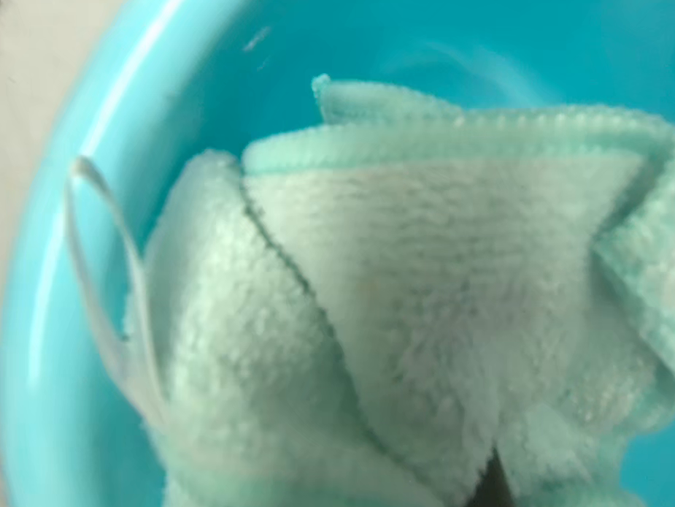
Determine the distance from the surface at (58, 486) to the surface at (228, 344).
40 millimetres

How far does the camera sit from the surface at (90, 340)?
92 millimetres

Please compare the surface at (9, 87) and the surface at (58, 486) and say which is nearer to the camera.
the surface at (58, 486)

